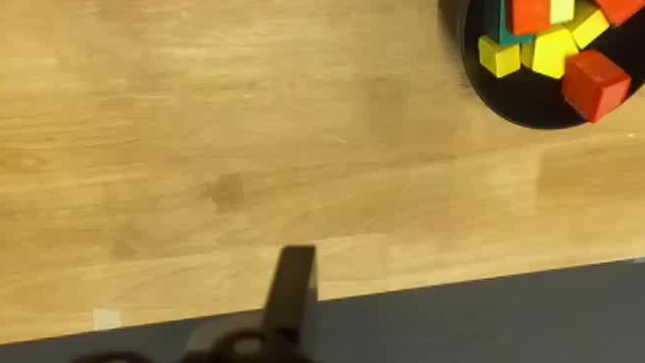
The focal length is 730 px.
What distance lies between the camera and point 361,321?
3.721 feet

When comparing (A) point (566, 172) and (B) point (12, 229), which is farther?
(A) point (566, 172)

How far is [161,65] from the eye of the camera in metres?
0.55

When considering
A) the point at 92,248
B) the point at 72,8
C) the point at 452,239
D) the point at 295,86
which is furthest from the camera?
the point at 452,239

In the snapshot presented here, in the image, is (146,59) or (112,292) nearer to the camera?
(146,59)

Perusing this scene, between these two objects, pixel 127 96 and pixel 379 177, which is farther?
pixel 379 177

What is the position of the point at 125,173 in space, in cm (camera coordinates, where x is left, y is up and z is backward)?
(15.3, 0.6, -58.7)

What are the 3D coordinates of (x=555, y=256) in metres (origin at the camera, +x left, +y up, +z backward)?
(-0.230, -0.074, -0.698)

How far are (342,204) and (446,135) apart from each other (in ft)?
0.35

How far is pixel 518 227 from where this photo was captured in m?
0.67

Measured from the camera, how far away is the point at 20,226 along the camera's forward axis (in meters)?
0.60

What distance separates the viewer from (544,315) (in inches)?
44.11

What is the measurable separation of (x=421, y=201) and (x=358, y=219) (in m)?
0.06

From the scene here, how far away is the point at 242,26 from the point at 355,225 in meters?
0.20

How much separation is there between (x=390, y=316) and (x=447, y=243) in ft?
1.63

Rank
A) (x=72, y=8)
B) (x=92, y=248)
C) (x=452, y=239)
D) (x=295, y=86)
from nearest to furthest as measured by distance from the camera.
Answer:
(x=72, y=8) → (x=295, y=86) → (x=92, y=248) → (x=452, y=239)

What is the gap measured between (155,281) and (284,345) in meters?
0.55

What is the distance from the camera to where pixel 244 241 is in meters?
0.64

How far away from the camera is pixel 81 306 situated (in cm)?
64.4

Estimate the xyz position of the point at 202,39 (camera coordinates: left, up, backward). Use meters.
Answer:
(0.086, 0.103, -0.543)

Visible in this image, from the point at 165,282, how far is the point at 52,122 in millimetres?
168

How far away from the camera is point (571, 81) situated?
562mm

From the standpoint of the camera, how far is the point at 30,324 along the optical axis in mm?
646
